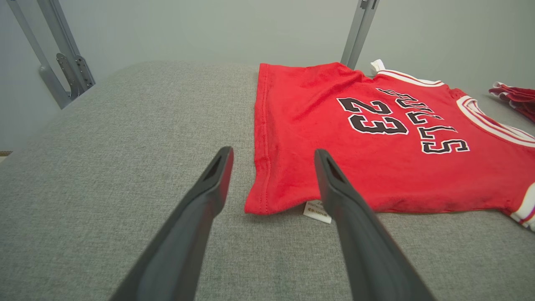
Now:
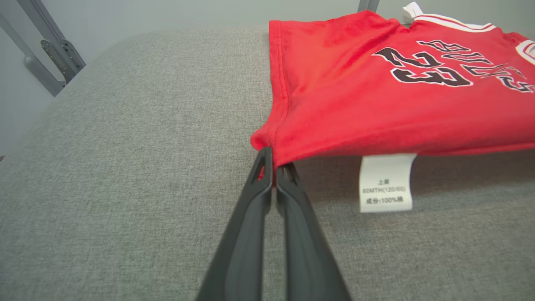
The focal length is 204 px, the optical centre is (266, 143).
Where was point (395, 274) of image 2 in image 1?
[324, 252]
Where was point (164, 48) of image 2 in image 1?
[171, 75]
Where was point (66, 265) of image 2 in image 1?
[70, 225]
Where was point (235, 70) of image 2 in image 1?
[226, 97]
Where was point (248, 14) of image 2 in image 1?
[246, 54]
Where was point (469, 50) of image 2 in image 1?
[416, 100]
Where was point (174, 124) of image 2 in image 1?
[172, 132]
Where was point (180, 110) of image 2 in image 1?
[178, 122]
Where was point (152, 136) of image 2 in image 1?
[153, 139]
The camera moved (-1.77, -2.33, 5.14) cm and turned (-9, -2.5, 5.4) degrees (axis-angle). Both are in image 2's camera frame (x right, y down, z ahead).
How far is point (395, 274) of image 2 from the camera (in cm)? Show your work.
Match in image 1: (324, 252)
Lens distortion: too large to triangulate
Depth ≈ 11.9 cm
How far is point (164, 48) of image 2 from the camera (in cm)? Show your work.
Match in image 1: (171, 75)
Lens distortion: small
With the camera's turn undone = (171, 75) rotated by (9, 2.5, -5.4) degrees = (168, 49)
Disparity in x = 168 - 164 = 4 px, too small to triangulate
Depth ≈ 29.1 cm
